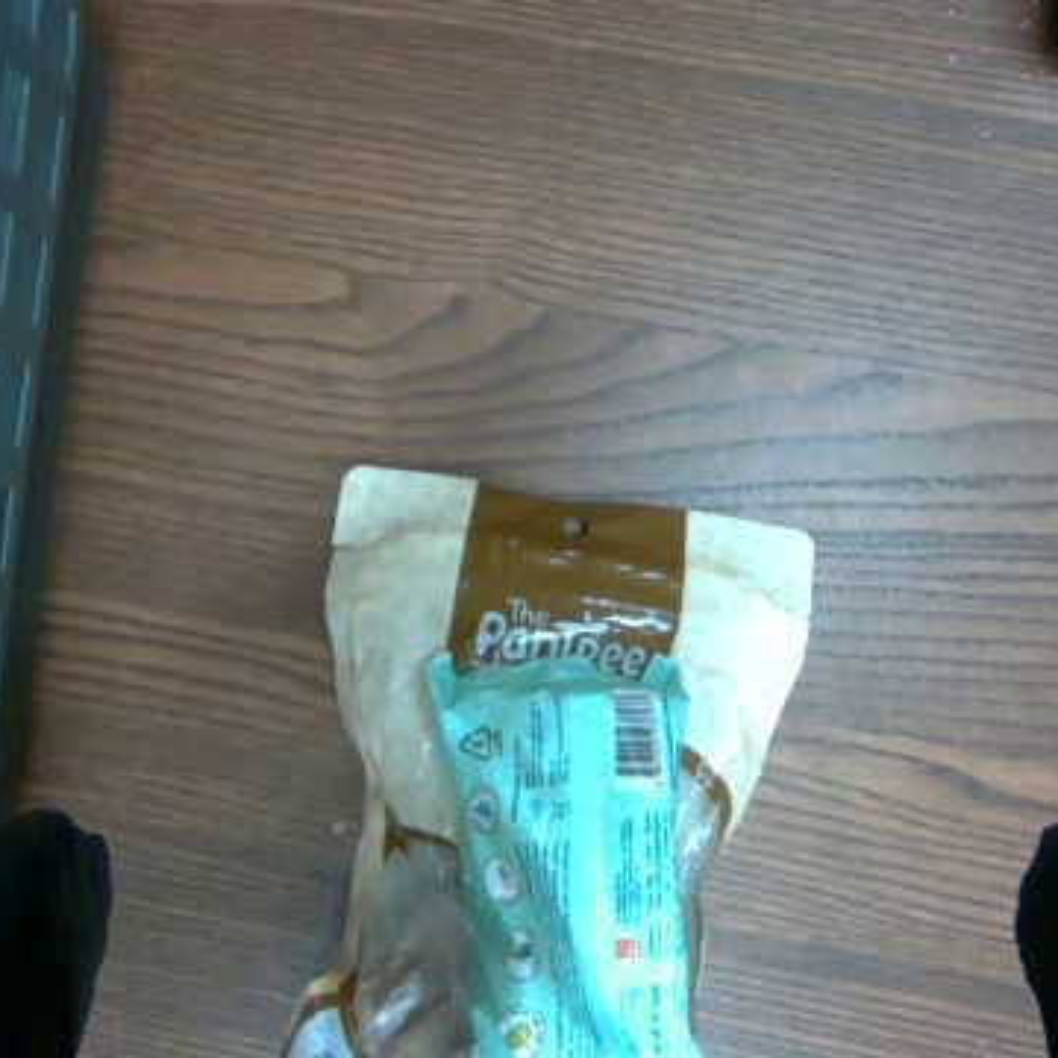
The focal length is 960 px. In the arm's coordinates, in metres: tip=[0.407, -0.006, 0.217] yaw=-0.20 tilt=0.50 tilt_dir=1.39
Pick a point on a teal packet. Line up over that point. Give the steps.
Teal packet: pixel (559, 730)
Where the gripper would land: (553, 674)
Error right in the image ≈ 0.002 m
Error up in the image ≈ -0.014 m
Image right, in the arm's axes = (cos(yaw), sin(yaw)) = (cos(-0.20), sin(-0.20)) = (0.980, -0.199)
Image up, in the arm's axes = (-sin(yaw), cos(yaw)) = (0.199, 0.980)
Move = error right * image right + error up * image up = 0.002 * (0.980, -0.199) + (-0.014) * (0.199, 0.980) = (-0.001, -0.014) m
New position = tip + move = (0.407, -0.006) + (-0.001, -0.014) = (0.406, -0.020) m
Length of the move = sqrt((-0.001)^2 + (-0.014)^2) = 0.014 m
Lined up already (within 0.02 m)? 0.014 < 0.02, so yes
